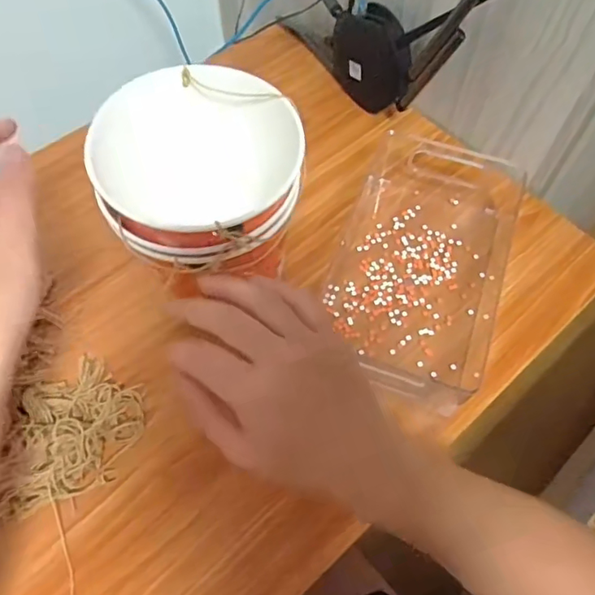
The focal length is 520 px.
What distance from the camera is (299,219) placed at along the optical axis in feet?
1.86

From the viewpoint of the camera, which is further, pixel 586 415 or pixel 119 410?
pixel 586 415

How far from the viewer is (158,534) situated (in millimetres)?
430

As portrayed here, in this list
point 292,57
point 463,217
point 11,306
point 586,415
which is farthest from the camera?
point 586,415

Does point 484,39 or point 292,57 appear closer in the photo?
point 484,39

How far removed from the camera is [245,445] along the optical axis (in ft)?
0.93

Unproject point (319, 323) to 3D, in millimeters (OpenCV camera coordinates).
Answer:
(13, 15, 305)

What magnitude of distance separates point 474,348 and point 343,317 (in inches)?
5.09

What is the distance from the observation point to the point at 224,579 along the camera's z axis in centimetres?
41.8

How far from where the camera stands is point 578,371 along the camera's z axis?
46.07 inches

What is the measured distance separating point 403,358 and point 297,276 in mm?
134

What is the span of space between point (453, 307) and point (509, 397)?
0.83 meters

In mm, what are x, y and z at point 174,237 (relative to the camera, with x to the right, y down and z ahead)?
(-91, -44, 384)

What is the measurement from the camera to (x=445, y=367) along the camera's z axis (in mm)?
491

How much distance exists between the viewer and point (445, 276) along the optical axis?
0.54 m

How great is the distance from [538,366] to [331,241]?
2.824ft

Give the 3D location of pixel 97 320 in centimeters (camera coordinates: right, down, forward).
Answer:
(-20.4, 2.4, 53.0)

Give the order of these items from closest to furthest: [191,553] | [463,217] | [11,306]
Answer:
1. [11,306]
2. [191,553]
3. [463,217]

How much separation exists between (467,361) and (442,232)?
5.91 inches

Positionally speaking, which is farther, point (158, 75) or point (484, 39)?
point (484, 39)

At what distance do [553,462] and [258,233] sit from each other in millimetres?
1134

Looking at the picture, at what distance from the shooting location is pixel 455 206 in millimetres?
586

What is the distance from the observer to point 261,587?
0.41 metres
